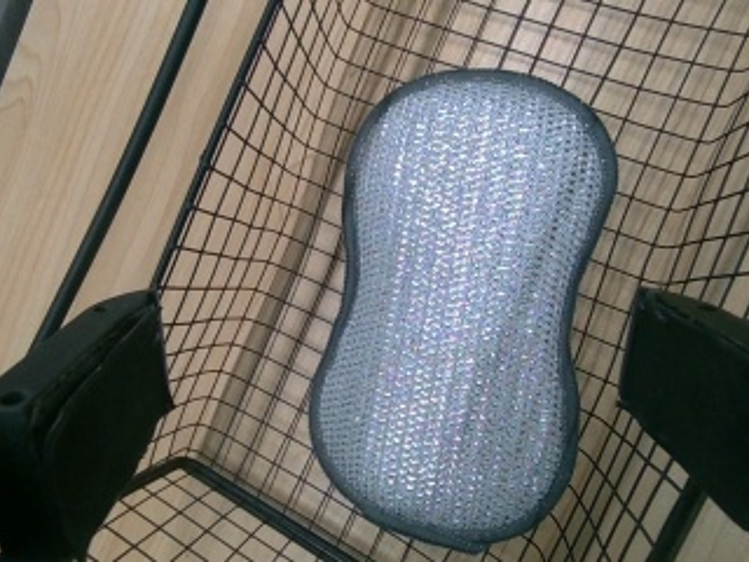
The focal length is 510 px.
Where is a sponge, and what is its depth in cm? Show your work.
Location: (466, 317)
Endpoints: (345, 290), (570, 324)
Size in the image = sqrt((570 - 345)^2 + (324 - 290)^2) = 228 px
Physical size ≈ 8.4 cm
Depth = focal length * physical size / size in the image = 510 * 8.4 / 228 = 18.8 cm
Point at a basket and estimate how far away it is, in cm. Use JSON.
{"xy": [225, 235], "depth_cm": 23.9}
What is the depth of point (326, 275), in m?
0.226
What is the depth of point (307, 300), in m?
0.229
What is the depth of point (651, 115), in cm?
19.2
